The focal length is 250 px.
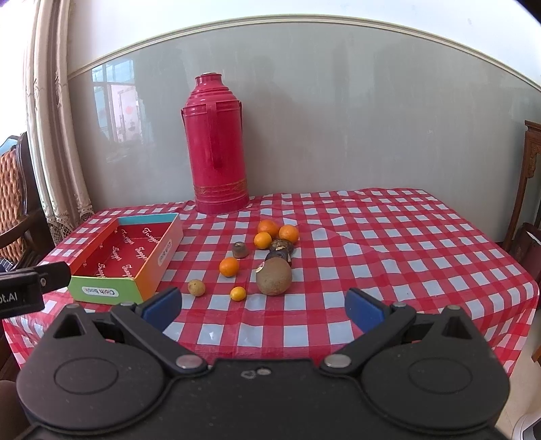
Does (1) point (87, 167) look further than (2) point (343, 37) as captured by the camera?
Yes

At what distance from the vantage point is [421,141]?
664 mm

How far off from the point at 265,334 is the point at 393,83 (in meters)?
0.76

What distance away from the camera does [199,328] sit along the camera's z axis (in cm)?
30.8

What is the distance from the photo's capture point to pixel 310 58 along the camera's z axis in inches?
23.10

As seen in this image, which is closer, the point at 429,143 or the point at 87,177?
the point at 429,143

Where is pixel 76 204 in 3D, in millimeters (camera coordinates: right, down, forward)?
(-685, -92, 726)

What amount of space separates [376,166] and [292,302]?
0.57 meters

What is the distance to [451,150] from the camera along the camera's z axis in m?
0.66

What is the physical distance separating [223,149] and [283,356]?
475mm

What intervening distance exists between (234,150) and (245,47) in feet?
1.07

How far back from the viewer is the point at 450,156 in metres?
0.67

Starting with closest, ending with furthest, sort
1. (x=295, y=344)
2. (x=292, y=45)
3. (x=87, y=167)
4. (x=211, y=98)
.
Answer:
(x=295, y=344)
(x=211, y=98)
(x=292, y=45)
(x=87, y=167)

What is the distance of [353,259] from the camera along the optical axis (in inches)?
16.49

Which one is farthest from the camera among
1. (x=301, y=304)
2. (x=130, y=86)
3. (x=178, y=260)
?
(x=130, y=86)

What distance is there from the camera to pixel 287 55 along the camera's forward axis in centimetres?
58.7

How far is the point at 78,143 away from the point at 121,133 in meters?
0.22

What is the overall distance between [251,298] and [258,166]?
0.48 m

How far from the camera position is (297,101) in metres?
0.65

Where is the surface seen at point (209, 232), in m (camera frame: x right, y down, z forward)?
(-0.124, 0.005, 0.557)

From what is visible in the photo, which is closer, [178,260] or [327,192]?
[178,260]

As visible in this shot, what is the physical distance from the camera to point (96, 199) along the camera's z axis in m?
0.80

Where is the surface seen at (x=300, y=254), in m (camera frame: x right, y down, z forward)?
(0.066, 0.044, 0.452)
